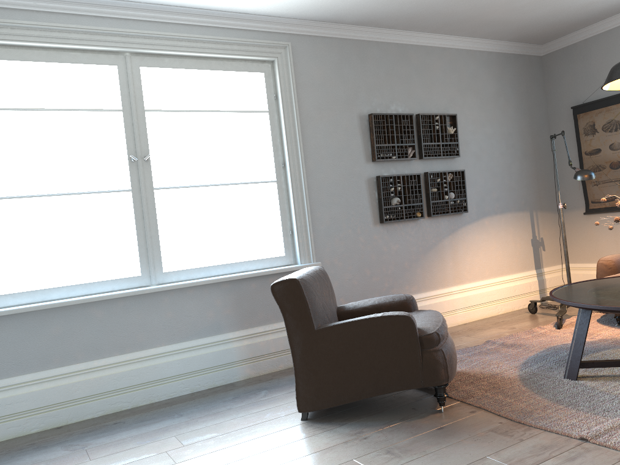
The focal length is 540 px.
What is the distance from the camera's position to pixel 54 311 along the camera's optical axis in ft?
11.3

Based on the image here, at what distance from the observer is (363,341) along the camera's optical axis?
2.88 meters

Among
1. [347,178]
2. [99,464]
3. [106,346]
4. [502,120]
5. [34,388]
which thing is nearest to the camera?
[99,464]

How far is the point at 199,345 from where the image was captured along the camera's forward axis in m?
3.89

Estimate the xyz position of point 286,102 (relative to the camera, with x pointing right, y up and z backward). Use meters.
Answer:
(-0.19, 1.04, -4.34)

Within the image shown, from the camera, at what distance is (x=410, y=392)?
129 inches

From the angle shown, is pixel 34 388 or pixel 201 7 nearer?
pixel 34 388

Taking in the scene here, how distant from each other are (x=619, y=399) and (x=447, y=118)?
10.2ft

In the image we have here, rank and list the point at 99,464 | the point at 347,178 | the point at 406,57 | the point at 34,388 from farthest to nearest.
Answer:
the point at 406,57 → the point at 347,178 → the point at 34,388 → the point at 99,464

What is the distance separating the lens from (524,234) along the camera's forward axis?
5659 millimetres

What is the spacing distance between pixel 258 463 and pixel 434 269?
9.74 feet

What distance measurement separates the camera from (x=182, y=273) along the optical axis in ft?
12.8

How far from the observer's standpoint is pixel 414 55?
16.6 feet

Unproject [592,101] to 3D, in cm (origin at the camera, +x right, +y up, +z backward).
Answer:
(284, 131, -545)

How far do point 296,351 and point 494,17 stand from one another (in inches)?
142

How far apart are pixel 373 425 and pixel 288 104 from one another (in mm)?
2586

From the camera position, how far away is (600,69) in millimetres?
5395

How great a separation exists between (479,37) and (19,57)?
408cm

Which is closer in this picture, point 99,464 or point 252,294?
point 99,464

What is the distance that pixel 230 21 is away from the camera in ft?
13.5

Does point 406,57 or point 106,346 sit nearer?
point 106,346

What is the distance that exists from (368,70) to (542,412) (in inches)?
126

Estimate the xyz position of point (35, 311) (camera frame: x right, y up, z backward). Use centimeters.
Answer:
(-172, -49, -340)
